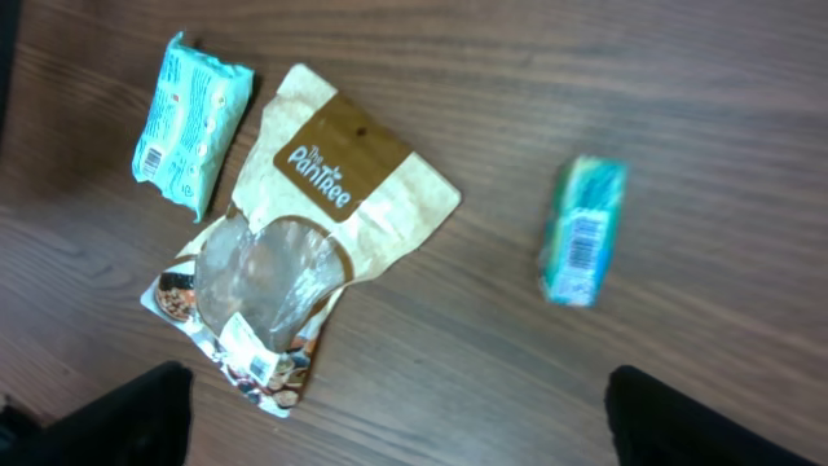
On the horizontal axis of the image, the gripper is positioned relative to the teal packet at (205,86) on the right.
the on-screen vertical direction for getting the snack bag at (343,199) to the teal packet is up
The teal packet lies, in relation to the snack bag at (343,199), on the left side of it in the image.
